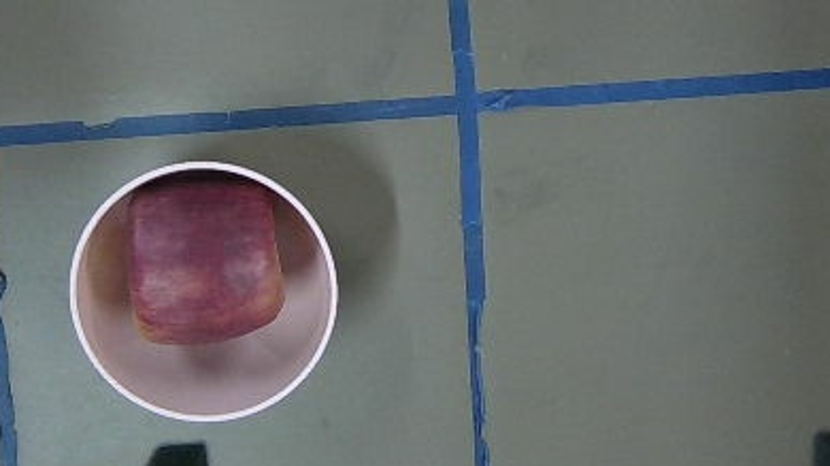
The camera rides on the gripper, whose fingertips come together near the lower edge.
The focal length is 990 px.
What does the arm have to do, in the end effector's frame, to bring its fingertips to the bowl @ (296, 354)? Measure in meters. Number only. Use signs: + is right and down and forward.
[-0.079, 0.092, 0.300]
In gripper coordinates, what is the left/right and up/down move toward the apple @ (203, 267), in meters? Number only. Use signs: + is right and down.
[-0.114, 0.041]
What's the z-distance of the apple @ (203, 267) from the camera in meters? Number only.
0.432
